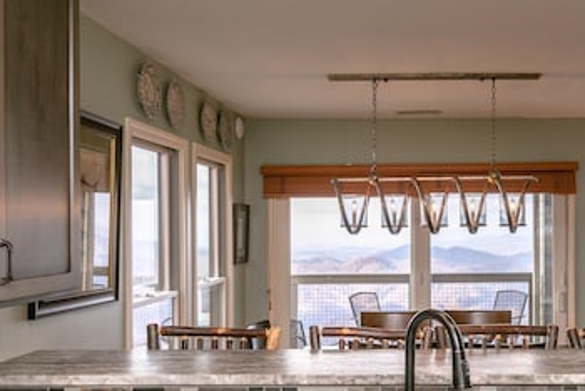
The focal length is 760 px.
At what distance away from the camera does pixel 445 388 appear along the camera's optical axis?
1988mm

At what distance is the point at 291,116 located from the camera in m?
6.02

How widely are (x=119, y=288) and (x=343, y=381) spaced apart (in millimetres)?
1708

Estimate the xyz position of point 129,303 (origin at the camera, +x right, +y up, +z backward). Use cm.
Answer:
(-74, -49, -355)

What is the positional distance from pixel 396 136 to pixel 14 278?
15.0ft

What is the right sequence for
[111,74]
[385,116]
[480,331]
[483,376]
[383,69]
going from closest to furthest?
[483,376] < [480,331] < [111,74] < [383,69] < [385,116]

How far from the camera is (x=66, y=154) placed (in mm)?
2208

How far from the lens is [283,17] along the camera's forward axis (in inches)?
122

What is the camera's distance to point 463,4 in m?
2.85

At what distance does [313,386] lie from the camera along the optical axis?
2037 mm

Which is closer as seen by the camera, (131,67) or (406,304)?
(131,67)

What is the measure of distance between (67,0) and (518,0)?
5.19 ft

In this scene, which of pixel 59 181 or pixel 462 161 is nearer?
pixel 59 181

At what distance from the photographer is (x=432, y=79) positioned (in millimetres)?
4339

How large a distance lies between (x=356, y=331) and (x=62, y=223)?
1004 millimetres

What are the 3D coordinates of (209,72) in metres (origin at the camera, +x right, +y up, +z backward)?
(-0.45, 0.68, -4.27)

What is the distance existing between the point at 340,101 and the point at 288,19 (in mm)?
2132

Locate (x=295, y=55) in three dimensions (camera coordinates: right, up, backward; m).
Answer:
(0.02, 0.69, -3.81)

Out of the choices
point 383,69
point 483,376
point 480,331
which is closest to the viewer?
point 483,376

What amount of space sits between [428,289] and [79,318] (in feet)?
12.4

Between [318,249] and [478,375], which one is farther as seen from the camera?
[318,249]

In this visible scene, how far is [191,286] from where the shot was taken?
176 inches

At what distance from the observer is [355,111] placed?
5.70m
